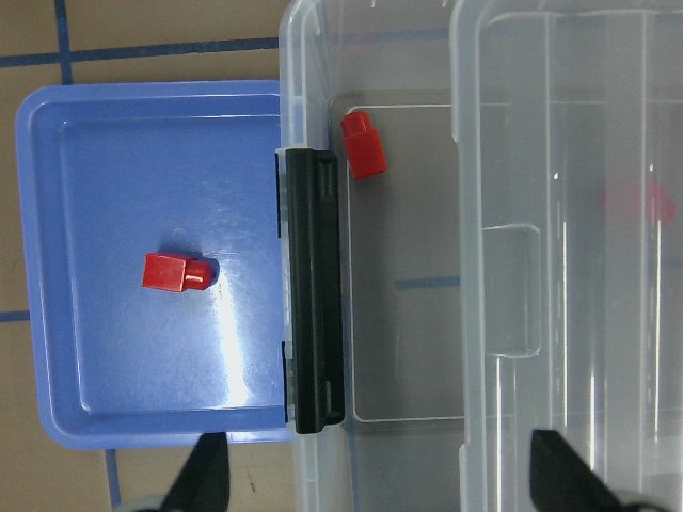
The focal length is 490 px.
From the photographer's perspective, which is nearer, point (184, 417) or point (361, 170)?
point (361, 170)

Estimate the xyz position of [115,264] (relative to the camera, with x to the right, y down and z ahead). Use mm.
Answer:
(-220, 8, 472)

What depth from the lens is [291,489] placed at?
0.495 metres

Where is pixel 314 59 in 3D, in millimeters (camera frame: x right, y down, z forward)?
(-21, -127, 320)

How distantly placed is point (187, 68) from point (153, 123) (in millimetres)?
60

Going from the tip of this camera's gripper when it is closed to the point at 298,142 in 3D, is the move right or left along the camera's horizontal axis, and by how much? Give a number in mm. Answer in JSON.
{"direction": "left", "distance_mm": 41}

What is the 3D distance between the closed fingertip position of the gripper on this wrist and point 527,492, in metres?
0.304

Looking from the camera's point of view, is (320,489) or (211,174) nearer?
(320,489)

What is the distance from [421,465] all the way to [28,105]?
0.498 meters

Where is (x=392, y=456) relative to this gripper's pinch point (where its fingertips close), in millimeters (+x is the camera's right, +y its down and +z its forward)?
(34, 142, 332)

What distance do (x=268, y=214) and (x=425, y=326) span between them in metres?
0.187

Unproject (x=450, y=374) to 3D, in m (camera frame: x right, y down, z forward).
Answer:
(0.104, 0.118, 0.488)

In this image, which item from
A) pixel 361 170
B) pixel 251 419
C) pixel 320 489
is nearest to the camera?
pixel 320 489

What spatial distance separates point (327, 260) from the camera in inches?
12.20

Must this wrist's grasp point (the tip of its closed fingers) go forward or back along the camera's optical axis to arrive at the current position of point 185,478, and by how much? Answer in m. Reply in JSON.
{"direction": "back", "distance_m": 0.044}

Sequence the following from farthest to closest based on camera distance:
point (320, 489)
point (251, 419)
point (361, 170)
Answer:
point (251, 419) → point (361, 170) → point (320, 489)

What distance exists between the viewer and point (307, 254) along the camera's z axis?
0.304 metres

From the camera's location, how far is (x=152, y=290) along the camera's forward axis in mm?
475

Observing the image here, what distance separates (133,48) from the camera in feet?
1.509

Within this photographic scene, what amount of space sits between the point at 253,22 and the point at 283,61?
0.189m

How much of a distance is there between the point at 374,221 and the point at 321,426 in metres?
0.220

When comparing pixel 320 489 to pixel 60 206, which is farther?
pixel 60 206

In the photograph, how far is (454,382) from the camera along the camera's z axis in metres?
0.489

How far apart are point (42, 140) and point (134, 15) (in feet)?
0.471

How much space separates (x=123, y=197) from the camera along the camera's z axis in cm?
46.7

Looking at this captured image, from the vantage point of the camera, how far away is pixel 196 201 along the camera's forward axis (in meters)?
0.470

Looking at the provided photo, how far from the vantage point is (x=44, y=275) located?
17.68 inches
